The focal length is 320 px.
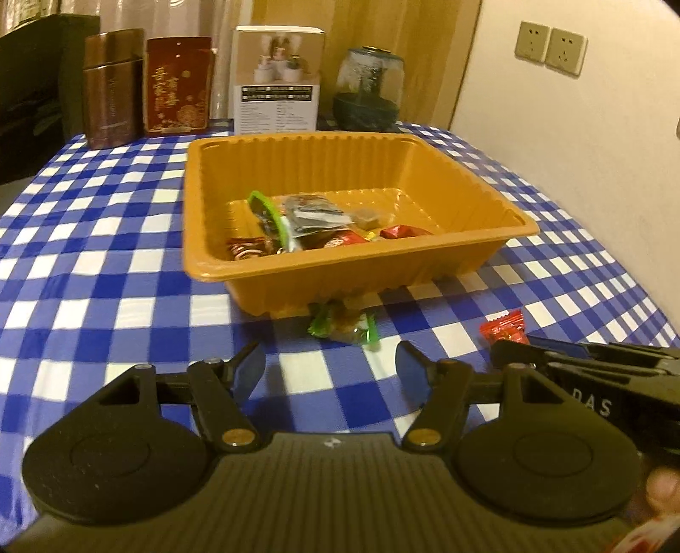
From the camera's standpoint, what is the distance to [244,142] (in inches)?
11.63

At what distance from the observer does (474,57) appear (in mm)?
582

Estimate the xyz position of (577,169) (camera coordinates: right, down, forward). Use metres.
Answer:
(0.439, -0.176, 0.419)

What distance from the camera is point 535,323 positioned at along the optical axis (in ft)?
0.778

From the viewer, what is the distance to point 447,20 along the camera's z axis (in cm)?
52.1

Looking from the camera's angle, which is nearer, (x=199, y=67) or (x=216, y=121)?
(x=199, y=67)

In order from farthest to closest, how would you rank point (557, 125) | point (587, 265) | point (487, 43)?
point (487, 43)
point (557, 125)
point (587, 265)

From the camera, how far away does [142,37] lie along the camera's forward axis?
33.7 centimetres

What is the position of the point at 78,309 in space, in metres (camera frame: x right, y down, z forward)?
(-0.184, 0.030, 0.176)

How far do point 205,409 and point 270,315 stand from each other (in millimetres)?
141

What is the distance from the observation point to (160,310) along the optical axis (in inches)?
7.69

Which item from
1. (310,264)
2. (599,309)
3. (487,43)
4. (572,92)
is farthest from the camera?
(487,43)

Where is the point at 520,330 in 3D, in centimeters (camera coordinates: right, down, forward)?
(12.8, 4.2, 18.4)

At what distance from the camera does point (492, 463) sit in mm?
48

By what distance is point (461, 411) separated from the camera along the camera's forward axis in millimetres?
70

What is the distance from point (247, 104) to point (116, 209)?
0.264m

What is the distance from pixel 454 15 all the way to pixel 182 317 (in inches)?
31.09

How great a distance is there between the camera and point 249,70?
394 millimetres

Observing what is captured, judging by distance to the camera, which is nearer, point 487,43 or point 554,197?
point 554,197

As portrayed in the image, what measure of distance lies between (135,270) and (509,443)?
0.257 meters

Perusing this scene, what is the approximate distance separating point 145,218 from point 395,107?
470 mm

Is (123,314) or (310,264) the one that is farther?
(123,314)

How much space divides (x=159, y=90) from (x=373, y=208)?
385mm
